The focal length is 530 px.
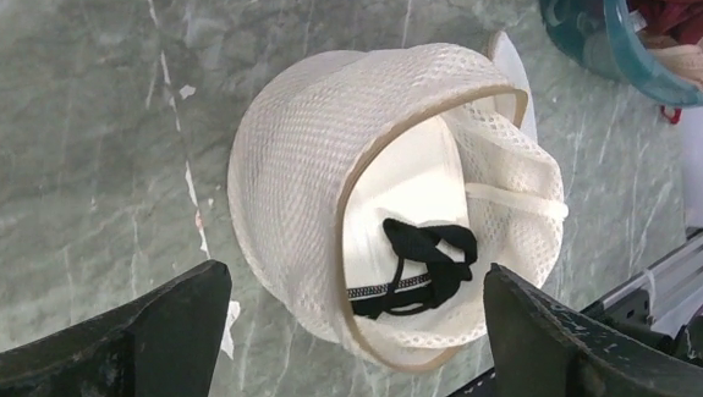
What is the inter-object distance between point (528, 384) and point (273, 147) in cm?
18.0

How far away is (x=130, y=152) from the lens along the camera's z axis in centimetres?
27.2

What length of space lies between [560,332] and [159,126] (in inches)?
9.46

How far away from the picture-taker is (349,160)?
0.182 metres

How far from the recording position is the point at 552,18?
0.452 metres

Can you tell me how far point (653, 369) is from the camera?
0.241 feet

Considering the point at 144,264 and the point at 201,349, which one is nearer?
the point at 201,349

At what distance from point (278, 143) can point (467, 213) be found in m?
0.150

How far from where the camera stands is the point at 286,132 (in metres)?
0.246

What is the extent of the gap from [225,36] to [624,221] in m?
0.463

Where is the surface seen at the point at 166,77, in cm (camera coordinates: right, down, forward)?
(-9.6, -6.3, 28.0)

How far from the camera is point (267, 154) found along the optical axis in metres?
0.261

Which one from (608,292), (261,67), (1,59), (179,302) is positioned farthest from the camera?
(608,292)

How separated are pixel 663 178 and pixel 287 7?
0.506 m

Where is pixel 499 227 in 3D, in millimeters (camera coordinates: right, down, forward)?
(91, 18, 319)

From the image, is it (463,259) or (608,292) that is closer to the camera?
(463,259)

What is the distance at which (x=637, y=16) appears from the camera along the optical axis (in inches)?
17.25

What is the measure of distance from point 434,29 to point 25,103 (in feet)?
0.871

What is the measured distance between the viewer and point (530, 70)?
45.3 centimetres

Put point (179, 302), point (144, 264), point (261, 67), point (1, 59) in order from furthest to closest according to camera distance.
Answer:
point (261, 67) → point (144, 264) → point (1, 59) → point (179, 302)

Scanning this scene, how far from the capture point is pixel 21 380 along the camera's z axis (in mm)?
69

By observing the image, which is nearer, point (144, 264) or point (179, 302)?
point (179, 302)

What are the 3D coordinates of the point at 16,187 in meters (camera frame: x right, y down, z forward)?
(-0.152, -0.005, 0.245)
